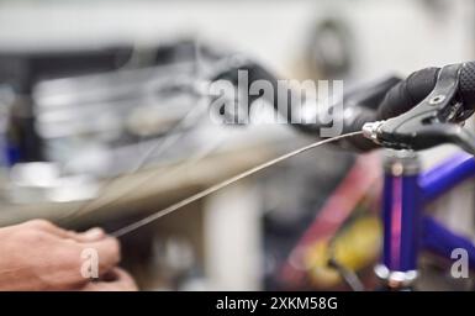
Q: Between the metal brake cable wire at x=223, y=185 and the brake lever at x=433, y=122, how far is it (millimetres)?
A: approx. 333 millimetres
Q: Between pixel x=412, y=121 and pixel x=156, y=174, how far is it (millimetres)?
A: approx. 422 millimetres
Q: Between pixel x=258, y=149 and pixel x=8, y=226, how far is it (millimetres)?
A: approx. 392 millimetres
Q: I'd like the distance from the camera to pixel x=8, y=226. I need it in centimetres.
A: approx. 79.8 centimetres
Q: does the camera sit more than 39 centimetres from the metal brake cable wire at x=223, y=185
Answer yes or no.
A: yes
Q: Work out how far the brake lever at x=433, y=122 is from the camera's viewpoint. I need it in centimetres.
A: approx. 69.9 centimetres
